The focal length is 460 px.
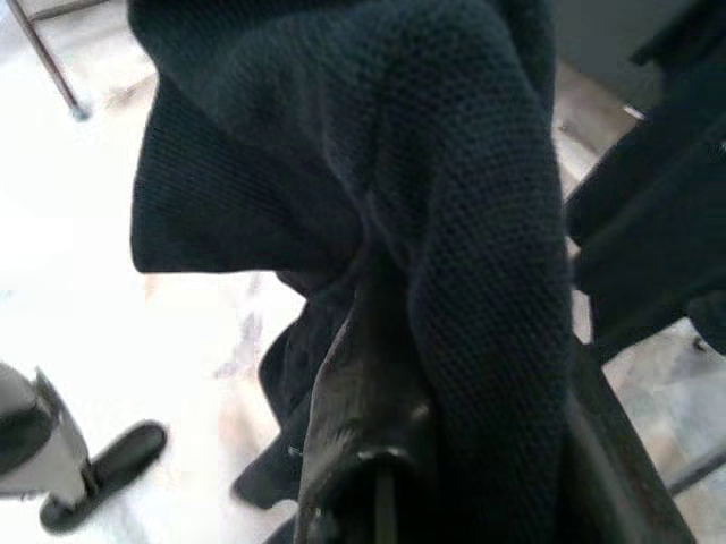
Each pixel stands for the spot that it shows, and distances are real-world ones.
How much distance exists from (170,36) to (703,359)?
113.8cm

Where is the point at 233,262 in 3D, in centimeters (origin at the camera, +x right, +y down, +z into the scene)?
(-3.1, 0.0, 10.8)

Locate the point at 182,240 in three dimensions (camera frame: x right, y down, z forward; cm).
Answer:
(-3.9, -0.5, 10.0)

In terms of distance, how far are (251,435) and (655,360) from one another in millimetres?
783

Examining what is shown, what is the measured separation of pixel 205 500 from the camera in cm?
68.3

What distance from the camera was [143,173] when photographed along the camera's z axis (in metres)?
0.09

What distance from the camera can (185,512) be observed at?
2.205ft

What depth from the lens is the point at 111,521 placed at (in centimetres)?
65.7

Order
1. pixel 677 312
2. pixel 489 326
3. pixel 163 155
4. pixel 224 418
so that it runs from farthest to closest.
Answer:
pixel 224 418 → pixel 677 312 → pixel 163 155 → pixel 489 326

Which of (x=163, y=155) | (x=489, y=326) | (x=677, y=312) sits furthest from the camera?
(x=677, y=312)

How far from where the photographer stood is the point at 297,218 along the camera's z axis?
0.10 metres

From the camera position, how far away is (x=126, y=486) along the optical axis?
26.61 inches

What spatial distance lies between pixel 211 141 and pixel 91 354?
2.719 feet

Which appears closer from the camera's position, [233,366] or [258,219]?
[258,219]

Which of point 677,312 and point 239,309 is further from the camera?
point 239,309

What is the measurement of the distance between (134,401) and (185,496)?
0.568 feet

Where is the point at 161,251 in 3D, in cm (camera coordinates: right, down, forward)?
(-4.5, -0.3, 10.2)

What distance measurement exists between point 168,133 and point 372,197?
0.05 m

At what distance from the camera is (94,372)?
2.483ft

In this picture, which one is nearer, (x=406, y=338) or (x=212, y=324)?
(x=406, y=338)

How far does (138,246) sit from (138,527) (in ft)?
2.40

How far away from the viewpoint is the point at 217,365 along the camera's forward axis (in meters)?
0.79

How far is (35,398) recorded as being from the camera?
387 millimetres
